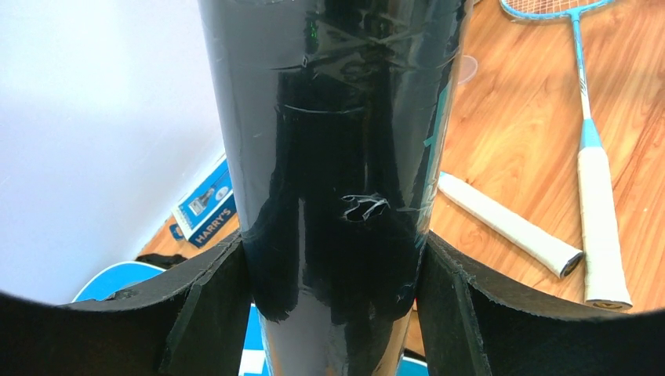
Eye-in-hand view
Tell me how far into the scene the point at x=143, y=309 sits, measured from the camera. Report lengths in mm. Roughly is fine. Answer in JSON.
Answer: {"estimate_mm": 59}
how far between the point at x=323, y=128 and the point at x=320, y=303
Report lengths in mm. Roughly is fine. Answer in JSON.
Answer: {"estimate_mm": 58}
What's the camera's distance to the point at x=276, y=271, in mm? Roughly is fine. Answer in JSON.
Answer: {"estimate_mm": 106}
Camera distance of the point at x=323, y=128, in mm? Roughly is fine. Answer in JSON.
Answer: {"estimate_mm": 78}
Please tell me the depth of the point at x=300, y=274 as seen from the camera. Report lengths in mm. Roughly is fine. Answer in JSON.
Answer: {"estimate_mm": 102}
